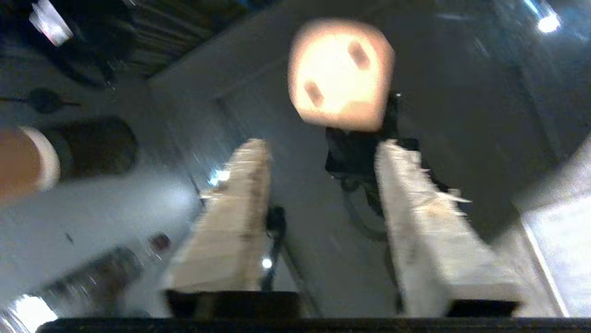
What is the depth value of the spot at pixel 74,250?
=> Roughly 33cm
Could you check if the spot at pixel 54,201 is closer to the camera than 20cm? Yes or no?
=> No
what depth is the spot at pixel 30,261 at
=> Roughly 32cm
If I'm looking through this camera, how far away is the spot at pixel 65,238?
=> Roughly 33cm
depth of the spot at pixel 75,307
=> Roughly 33cm
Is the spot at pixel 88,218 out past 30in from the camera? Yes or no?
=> No
